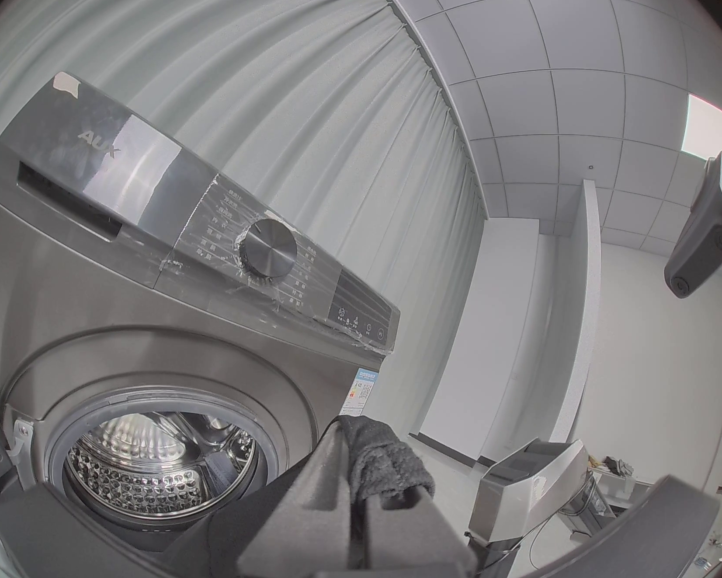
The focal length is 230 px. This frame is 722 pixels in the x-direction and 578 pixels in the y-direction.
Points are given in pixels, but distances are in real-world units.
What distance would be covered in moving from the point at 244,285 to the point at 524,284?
282.4 centimetres

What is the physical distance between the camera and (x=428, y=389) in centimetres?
203.0

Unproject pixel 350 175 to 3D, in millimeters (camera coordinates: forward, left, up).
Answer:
(973, 45, 513)

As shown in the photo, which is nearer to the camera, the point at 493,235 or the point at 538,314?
the point at 538,314

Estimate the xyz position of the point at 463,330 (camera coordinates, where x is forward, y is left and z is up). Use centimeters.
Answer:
(233.7, -112.7, -44.4)

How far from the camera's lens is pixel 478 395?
2.003 metres

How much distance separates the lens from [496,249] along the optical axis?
8.359 ft

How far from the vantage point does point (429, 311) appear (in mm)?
1742

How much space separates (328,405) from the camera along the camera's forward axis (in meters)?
0.322

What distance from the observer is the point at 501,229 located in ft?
8.602

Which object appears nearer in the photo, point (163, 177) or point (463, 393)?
point (163, 177)

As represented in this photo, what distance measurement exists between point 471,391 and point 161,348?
2502 mm

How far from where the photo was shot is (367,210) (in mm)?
1077

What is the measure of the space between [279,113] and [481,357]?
2.524m

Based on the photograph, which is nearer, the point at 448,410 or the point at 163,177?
the point at 163,177

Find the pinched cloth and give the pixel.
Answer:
[378, 468]

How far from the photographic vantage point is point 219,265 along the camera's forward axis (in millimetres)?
182

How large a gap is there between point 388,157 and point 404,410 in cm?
185.7
